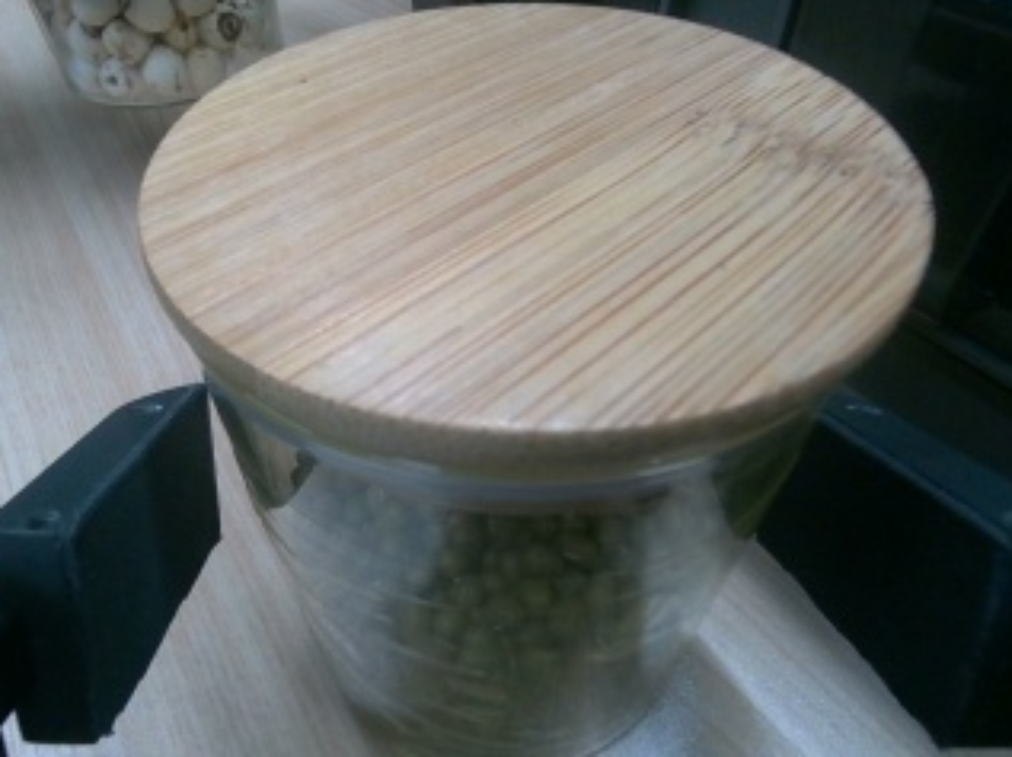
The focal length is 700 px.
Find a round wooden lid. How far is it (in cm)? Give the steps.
Location: (537, 228)
Endpoints: (145, 241), (930, 241)
Size in the image = 930 - 145 = 785 px
True size ≈ 8.1 cm
Distance = focal length × true size / size in the image = 700 × 8.1 / 785 = 7.2 cm
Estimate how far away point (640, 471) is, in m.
0.060
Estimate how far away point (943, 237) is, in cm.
11.8
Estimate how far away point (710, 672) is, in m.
0.148
